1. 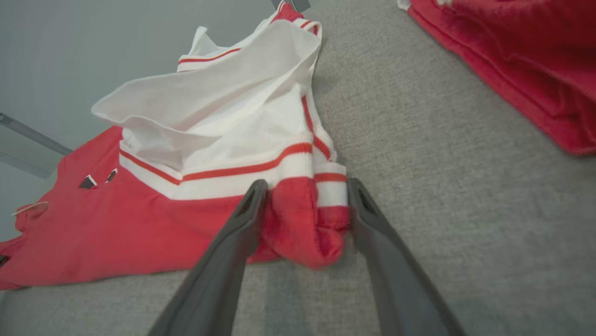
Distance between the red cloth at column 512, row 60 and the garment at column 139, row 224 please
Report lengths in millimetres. About 202 millimeters.
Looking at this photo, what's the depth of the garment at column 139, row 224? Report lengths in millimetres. About 139 millimeters.
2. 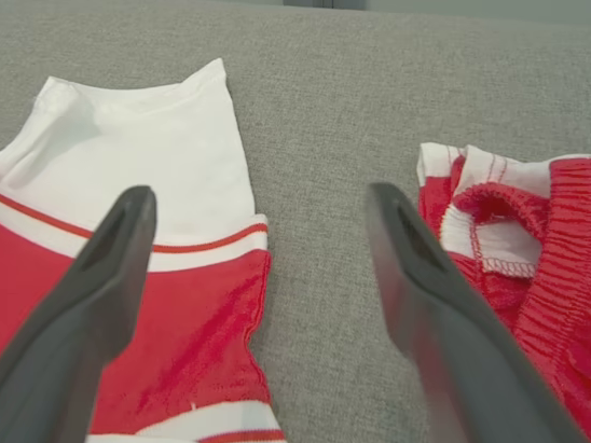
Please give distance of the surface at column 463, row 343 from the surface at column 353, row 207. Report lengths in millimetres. About 165 millimeters.
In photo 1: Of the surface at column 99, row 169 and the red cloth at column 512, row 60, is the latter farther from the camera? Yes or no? No.
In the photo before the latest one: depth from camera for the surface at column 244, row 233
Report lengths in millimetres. About 76 millimeters.
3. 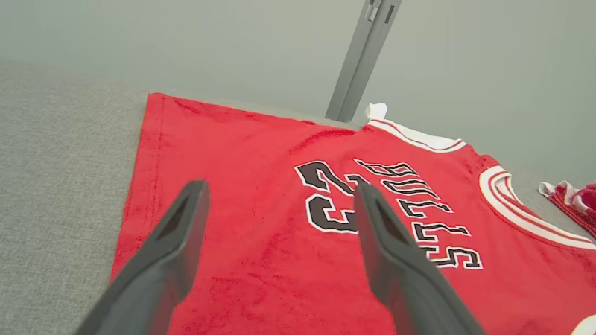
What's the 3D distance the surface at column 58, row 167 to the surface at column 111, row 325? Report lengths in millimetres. About 248 millimeters.
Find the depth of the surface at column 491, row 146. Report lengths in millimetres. About 933 millimeters.
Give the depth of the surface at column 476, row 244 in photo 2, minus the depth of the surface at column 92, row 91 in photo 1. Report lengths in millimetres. -435 millimeters.
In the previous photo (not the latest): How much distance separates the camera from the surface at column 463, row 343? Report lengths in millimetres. About 78 millimeters.
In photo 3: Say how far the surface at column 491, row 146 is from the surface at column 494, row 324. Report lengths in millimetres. About 789 millimeters.
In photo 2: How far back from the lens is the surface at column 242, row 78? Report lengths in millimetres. About 296 millimeters.
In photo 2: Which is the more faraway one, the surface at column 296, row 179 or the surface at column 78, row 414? The surface at column 296, row 179.
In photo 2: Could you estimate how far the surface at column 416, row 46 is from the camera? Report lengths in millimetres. About 317 millimeters.
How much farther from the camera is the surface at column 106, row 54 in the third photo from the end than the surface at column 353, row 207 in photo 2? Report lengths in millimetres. 319 millimeters.
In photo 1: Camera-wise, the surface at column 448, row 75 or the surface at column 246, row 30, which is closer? The surface at column 448, row 75.
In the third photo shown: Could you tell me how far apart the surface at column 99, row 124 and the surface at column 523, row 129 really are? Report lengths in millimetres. About 943 millimeters.
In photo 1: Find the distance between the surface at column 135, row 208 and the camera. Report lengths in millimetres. About 149 millimeters.
